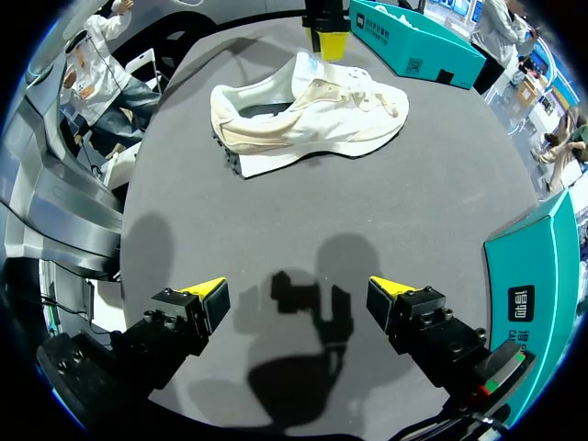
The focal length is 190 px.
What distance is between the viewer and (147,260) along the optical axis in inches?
9.12

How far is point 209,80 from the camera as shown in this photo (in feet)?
1.221

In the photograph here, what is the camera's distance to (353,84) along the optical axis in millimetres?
184

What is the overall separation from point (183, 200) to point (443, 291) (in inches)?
15.54

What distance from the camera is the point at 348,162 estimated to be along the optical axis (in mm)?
261

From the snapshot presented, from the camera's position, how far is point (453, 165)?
0.814ft

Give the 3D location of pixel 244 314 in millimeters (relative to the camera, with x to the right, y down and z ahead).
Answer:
(-64, 123, 203)

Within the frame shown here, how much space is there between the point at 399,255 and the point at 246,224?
196mm

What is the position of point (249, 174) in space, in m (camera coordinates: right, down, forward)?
(-0.067, -0.051, 0.257)

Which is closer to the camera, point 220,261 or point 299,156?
point 220,261

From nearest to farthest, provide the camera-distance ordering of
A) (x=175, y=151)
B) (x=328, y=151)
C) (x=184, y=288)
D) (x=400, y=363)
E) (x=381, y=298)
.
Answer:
(x=381, y=298), (x=400, y=363), (x=184, y=288), (x=328, y=151), (x=175, y=151)

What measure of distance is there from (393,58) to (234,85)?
1.256ft

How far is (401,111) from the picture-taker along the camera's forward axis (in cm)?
22.4

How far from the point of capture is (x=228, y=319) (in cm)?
20.1

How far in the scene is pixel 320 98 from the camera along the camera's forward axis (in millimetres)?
182

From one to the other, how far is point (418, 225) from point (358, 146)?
0.134 m

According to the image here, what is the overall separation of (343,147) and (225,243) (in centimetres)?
19.9

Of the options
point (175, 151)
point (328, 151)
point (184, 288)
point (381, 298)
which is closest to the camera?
point (381, 298)

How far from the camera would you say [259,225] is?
0.784ft

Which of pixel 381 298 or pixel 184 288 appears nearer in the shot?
pixel 381 298

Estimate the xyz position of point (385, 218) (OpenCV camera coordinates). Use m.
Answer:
(0.111, 0.009, 0.230)

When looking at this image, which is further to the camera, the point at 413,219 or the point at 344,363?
the point at 413,219

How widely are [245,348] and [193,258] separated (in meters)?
0.136
